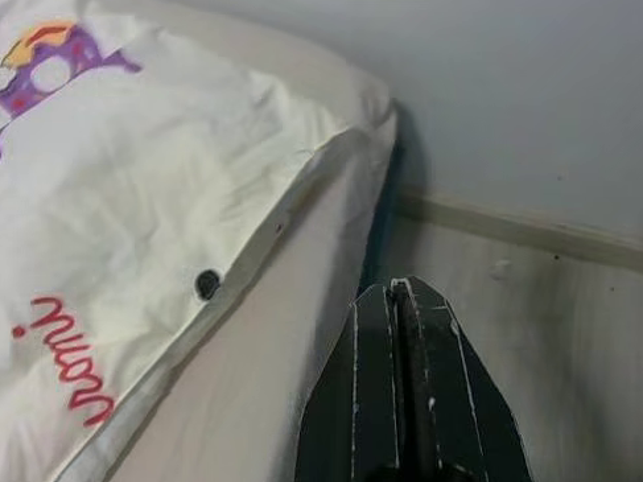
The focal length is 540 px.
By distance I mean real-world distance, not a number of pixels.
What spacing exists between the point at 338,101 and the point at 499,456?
44.1 cm

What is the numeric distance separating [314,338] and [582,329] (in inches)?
22.08

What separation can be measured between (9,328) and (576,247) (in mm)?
747

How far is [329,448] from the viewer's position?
0.224 ft

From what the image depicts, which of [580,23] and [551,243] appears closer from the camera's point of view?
[580,23]

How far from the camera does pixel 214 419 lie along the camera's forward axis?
36.7cm

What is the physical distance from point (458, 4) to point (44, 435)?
0.45 metres

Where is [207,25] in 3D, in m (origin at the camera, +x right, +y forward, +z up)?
(-0.105, 0.505, 0.200)

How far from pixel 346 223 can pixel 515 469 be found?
0.39 meters

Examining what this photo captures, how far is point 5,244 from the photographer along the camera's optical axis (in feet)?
1.14

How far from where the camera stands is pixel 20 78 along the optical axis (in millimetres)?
404

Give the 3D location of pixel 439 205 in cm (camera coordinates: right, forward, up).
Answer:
(18.0, 80.9, 5.4)

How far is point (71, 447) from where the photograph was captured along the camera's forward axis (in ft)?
1.05

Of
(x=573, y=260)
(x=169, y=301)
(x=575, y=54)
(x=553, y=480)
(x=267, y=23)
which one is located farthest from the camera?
(x=573, y=260)

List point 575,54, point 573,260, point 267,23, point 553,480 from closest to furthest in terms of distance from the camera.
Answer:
1. point 575,54
2. point 267,23
3. point 553,480
4. point 573,260

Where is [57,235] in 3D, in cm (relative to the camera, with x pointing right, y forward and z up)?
(-16.7, 34.9, 0.3)

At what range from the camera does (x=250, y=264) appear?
392 millimetres

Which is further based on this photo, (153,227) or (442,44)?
(442,44)

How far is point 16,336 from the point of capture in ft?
1.08

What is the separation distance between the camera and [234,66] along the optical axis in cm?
41.6

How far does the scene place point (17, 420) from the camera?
31.7cm

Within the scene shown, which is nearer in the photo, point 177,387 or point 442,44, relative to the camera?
point 177,387

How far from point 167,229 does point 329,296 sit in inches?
5.44
